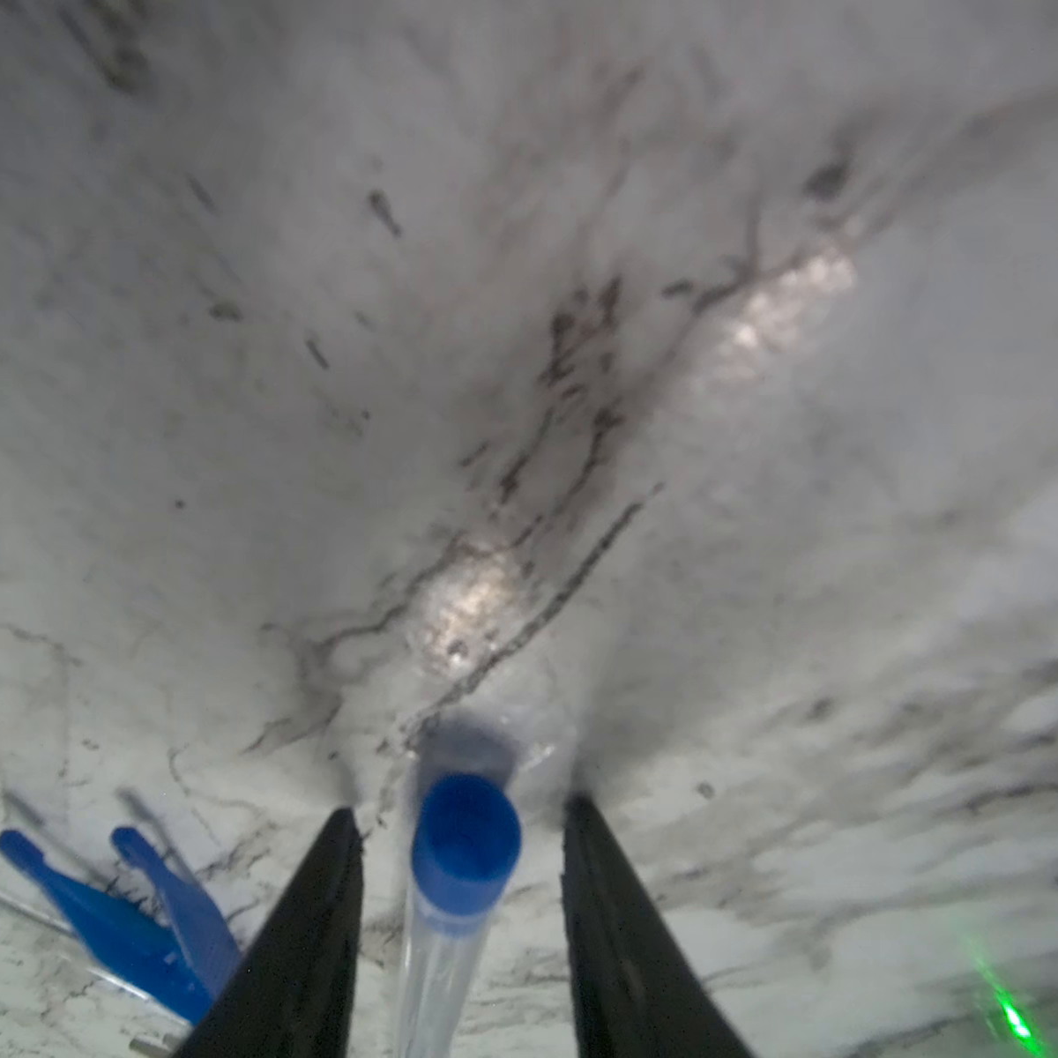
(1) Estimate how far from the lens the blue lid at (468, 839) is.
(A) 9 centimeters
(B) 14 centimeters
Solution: A
